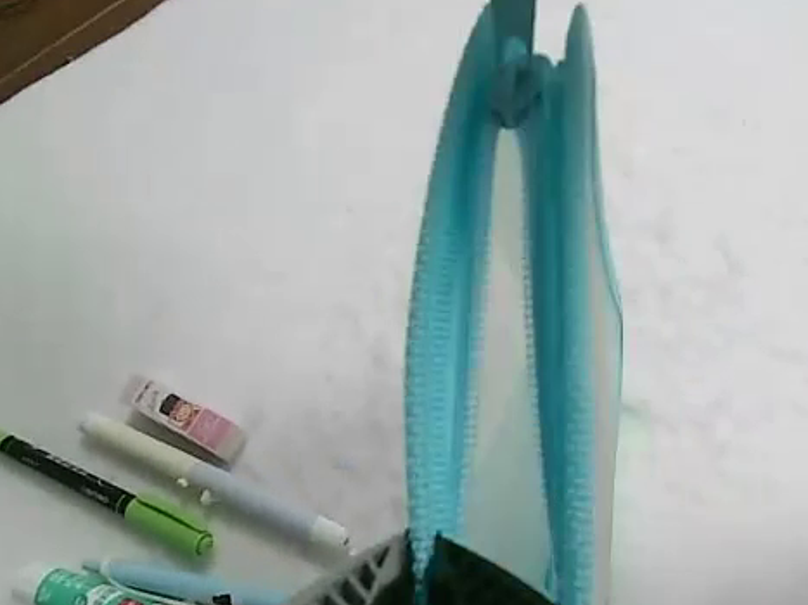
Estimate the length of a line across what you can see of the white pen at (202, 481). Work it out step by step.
True size ≈ 12.9 cm
Edge pixels: (80, 425), (348, 549)
Apparent size = sqrt((348 - 80)^2 + (549 - 425)^2) = 295 px
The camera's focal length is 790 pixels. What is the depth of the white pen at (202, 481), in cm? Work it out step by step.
Depth = focal length * true size / apparent size = 790 * 12.9 / 295 = 34.5 cm
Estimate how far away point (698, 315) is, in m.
0.326
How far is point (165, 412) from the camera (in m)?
0.328
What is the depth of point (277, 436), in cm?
32.7
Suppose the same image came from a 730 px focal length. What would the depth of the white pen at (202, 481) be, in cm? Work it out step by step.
Depth = focal length * true size / apparent size = 730 * 12.9 / 295 = 31.9 cm
